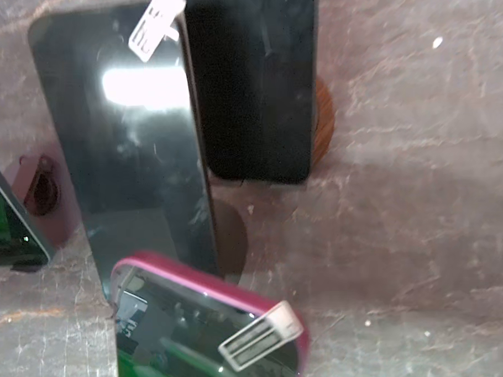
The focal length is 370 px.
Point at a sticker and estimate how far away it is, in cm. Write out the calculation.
Location: (167, 6)
Edge pixels: (143, 14), (178, 35)
Size in pixels = √((178 - 143)² + (35 - 14)²) = 41 px
Actual size ≈ 1.7 cm
Distance = focal length · actual size / size in pixels = 370 · 1.7 / 41 = 15.3 cm
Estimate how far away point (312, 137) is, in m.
0.227
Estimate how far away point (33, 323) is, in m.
0.288
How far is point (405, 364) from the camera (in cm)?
24.3
